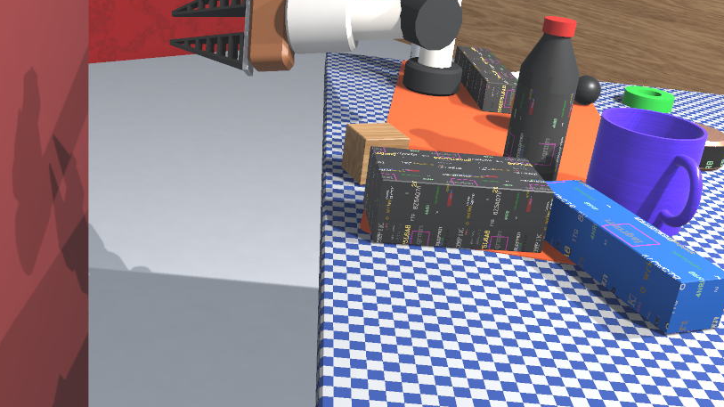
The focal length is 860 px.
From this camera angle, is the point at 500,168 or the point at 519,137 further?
the point at 519,137

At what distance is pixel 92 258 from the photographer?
222.0cm

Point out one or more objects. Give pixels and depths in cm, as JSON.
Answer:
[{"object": "box", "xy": [636, 260], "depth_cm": 62.5}, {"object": "ball", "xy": [587, 90], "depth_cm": 114.1}]

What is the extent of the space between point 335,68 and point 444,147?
323mm

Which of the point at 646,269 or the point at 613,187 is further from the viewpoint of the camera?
the point at 613,187

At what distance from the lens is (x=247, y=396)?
1.763 m

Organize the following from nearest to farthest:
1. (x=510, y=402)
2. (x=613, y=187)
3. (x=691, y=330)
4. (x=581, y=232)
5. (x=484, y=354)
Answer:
(x=510, y=402) < (x=484, y=354) < (x=691, y=330) < (x=581, y=232) < (x=613, y=187)

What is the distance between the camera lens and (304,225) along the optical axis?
8.431 ft

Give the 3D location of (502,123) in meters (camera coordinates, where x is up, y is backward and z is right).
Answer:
(0.097, -1.037, 0.170)

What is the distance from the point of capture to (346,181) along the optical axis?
0.801 metres

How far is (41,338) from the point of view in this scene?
1183 millimetres

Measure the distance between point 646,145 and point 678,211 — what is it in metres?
0.074

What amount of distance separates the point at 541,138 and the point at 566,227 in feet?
0.497

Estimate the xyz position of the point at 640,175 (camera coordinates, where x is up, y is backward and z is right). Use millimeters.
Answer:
(25, -742, 241)

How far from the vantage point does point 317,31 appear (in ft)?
2.849

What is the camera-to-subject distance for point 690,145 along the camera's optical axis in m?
0.733

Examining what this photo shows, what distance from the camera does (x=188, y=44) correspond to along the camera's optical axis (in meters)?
0.916

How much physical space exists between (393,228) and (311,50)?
288 mm
